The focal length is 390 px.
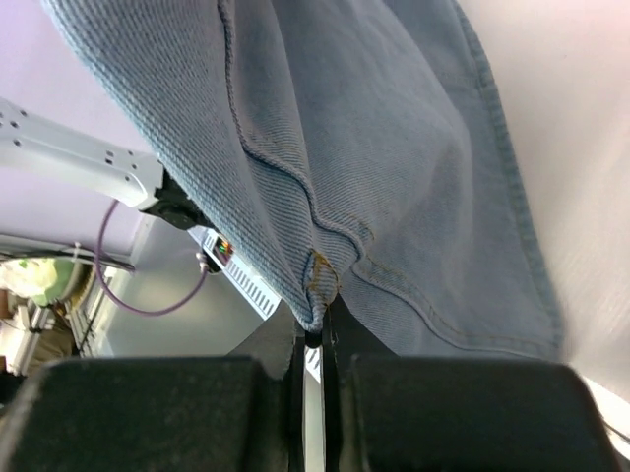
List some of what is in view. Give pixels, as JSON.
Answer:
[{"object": "denim", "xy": [374, 147]}]

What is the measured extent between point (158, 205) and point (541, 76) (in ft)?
1.483

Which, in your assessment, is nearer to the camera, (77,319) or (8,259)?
(8,259)

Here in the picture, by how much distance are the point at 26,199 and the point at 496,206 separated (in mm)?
779

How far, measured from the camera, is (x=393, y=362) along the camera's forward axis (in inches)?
1.36

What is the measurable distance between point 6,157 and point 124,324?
0.518m

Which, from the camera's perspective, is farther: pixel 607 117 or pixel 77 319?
pixel 77 319

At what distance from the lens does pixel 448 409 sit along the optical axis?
3.2cm

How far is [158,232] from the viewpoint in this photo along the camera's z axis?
2.605 feet

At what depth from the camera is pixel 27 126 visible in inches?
15.05

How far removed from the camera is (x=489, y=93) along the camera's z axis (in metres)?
0.368

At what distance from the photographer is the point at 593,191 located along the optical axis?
12.02 inches

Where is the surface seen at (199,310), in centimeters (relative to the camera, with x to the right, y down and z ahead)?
(-19.8, 11.6, 63.8)

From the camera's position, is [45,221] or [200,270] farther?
[45,221]

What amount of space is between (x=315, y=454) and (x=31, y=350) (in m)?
1.243

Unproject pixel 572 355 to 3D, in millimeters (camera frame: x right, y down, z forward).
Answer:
(194, 88, 293)

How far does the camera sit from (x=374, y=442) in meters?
0.031

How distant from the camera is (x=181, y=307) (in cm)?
67.6
